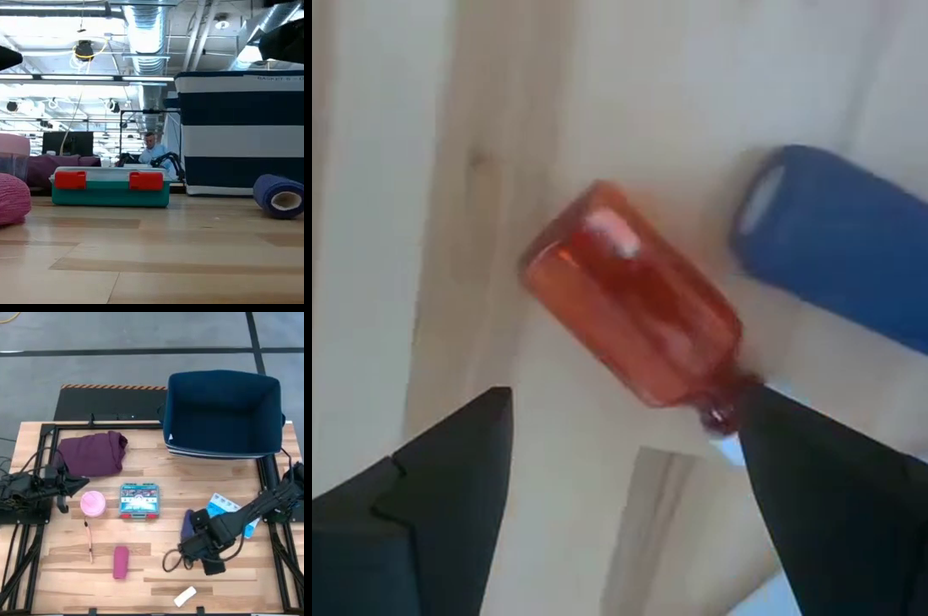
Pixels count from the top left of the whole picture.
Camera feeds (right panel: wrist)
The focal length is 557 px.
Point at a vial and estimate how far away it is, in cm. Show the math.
Pixel: (636, 317)
Edge pixels: (605, 364), (699, 271)
Span in the image = sqrt((699 - 605)^2 + (364 - 271)^2) = 132 px
True span: about 4.1 cm
Depth = focal length * true span / span in the image = 557 * 4.1 / 132 = 17.3 cm
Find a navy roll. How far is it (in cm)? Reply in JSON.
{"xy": [915, 264], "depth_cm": 15.3}
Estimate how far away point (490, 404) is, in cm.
9.5
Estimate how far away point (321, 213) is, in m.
0.183
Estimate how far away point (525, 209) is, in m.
0.184
